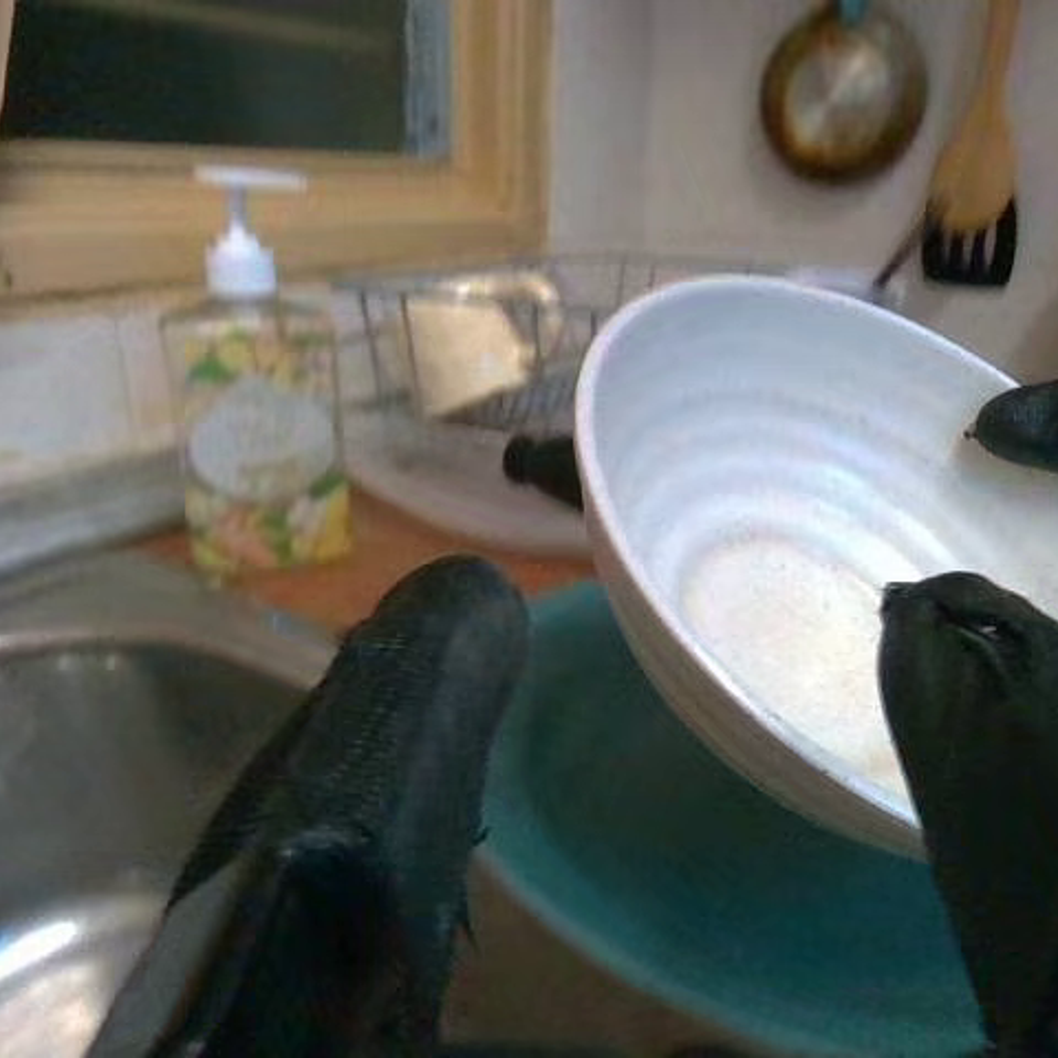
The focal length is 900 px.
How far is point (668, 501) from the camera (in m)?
0.233
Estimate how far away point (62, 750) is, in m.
0.368
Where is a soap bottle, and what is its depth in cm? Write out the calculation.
Position in the image: (252, 358)
Edges: (225, 167), (279, 567)
Span in the image = √((279 − 225)² + (567 − 167)²) = 404 px
Actual span ≈ 18.1 cm
Distance = focal length × actual span ÷ span in the image = 900 × 18.1 ÷ 404 = 40.3 cm
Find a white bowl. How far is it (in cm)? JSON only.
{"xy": [776, 461], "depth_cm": 26.0}
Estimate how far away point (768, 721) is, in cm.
13.6
